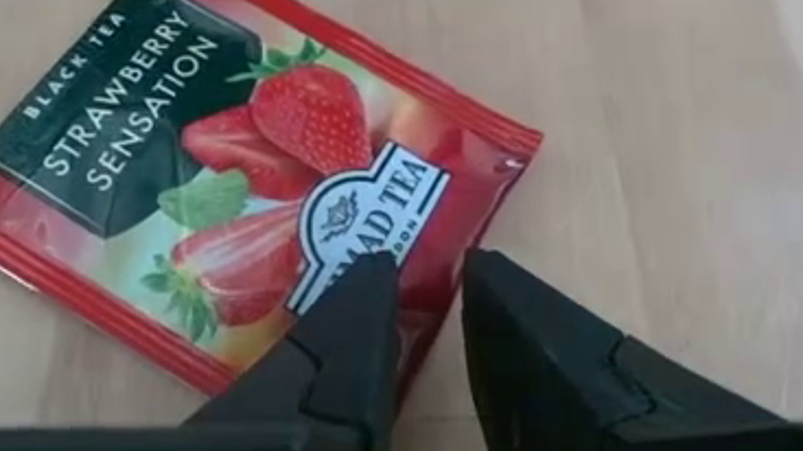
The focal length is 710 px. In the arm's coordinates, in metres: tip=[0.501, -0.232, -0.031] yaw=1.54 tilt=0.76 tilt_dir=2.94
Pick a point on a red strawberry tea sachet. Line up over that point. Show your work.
Red strawberry tea sachet: at (230, 149)
Where the gripper would land: (421, 269)
Gap right in the image ≈ -0.030 m
Gap up in the image ≈ 0.019 m
Image right, in the arm's axes = (cos(yaw), sin(yaw)) = (cos(1.54), sin(1.54)) = (0.031, 1.000)
Image up, in the arm's axes = (-sin(yaw), cos(yaw)) = (-1.000, 0.031)
Move = gap right × image right + gap up × image up = -0.030 × (0.031, 1.000) + 0.019 × (-1.000, 0.031) = (-0.020, -0.029) m
New position = tip + move = (0.501, -0.232) + (-0.020, -0.029) = (0.481, -0.261) m
Distance to move = √((-0.020)² + (-0.029)²) = 0.035 m
Lined up to begin with (within 0.02 m)? 0.035 ≥ 0.02, so no
